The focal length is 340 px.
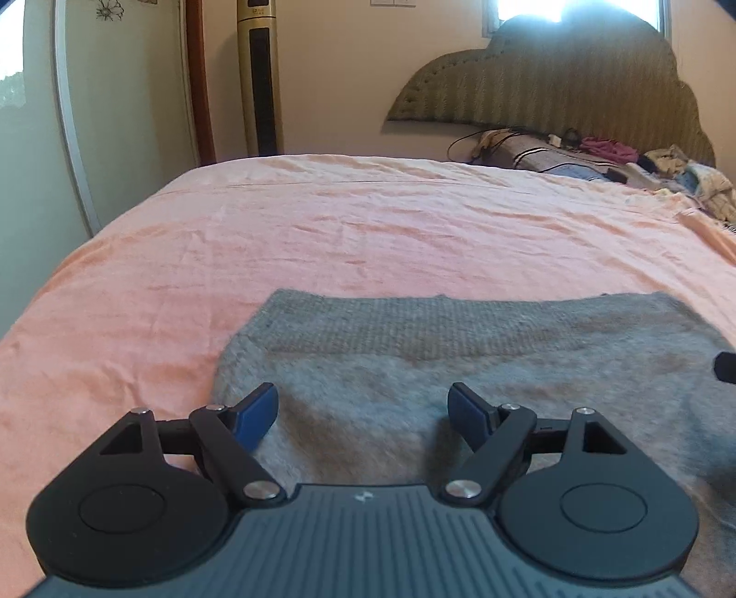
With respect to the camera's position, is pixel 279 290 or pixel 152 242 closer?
pixel 279 290

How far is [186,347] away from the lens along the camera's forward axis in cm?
21.3

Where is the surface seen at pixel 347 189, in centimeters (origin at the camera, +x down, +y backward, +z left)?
(-15.7, -44.9, 2.1)

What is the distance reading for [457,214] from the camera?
1.279ft

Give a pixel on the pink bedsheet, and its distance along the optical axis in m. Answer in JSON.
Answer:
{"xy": [368, 230], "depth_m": 0.352}

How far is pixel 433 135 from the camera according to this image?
122.3cm

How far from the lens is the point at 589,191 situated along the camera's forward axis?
0.529 metres

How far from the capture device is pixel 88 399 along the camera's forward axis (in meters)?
0.168

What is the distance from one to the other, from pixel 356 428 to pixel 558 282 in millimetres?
242

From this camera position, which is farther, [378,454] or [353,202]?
[353,202]

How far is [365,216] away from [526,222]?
7.78 inches

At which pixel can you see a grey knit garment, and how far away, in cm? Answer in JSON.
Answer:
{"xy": [460, 350], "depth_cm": 20.1}

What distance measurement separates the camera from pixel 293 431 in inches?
6.12

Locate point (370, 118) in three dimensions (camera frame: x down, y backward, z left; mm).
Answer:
(-717, -1184, -27)

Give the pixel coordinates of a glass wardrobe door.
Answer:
(79, 115)

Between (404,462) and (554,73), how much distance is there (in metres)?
1.533

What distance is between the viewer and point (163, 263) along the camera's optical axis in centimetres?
29.6

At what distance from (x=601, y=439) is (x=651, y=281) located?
0.338 metres

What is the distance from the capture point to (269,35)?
2.681 feet
